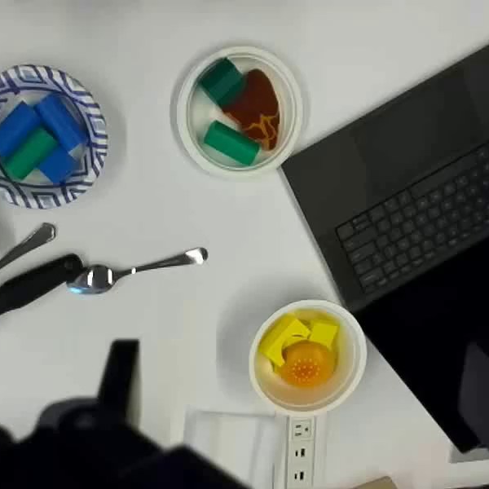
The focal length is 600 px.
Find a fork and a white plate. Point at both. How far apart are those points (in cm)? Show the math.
Fork: at (16, 253), depth ≈ 70.8 cm
White plate: at (183, 122), depth ≈ 68.9 cm
Difference in the image plane ≈ 24.8 cm
Depth difference = 70.8 − 68.9 = 1.9 cm
Straight-line distance = √(difference in the image plane² + depth difference²) = √(24.8² + 1.9²) = 24.9 cm
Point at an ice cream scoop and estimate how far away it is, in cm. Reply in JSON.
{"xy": [20, 288], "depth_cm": 70.5}
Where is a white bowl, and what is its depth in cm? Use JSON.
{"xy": [359, 359], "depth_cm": 78.5}
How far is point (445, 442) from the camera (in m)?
0.916
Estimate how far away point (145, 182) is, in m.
0.716
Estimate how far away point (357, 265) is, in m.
0.787
